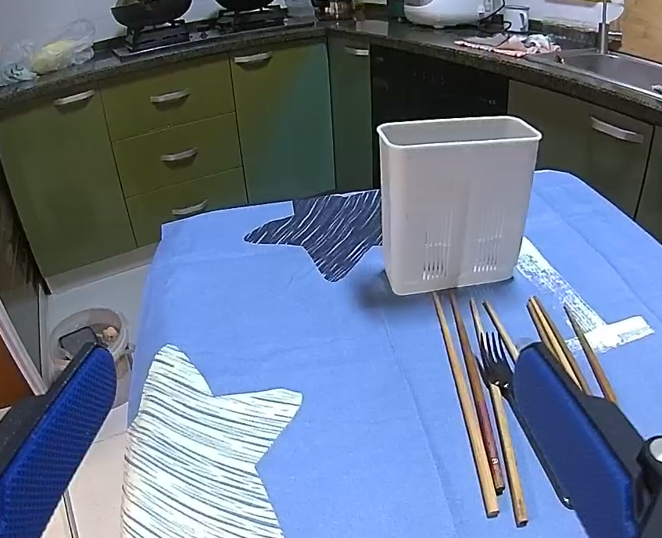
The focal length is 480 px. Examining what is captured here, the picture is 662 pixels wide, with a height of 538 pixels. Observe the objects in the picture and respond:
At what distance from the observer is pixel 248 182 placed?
6.172ft

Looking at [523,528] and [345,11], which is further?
[345,11]

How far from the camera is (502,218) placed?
43.6cm

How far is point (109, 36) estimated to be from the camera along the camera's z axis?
1.747m

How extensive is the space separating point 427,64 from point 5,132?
1374mm

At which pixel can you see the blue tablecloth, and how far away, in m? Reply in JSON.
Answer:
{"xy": [357, 406], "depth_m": 0.369}

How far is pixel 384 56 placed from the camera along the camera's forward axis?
4.759 ft

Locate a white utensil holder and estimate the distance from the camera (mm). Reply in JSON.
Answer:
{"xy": [458, 203], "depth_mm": 419}

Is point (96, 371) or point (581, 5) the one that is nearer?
point (96, 371)

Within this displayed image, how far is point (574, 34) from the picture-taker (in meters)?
1.321

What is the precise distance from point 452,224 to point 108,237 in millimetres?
1581

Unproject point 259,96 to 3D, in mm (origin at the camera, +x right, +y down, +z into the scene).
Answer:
(-265, -640, 1701)

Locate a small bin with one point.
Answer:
(90,336)

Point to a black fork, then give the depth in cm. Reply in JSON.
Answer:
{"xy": [495, 367], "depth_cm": 38.6}

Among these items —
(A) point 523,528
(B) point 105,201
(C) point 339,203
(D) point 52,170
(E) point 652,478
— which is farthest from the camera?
(B) point 105,201

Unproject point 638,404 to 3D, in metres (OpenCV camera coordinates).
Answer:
(0.256, 0.120, 0.332)

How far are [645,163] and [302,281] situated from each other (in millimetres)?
772

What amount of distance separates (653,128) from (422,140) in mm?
661

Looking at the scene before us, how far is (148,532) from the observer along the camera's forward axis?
0.913ft

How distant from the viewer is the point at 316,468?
1.062 feet

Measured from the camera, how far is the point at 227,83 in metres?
1.607
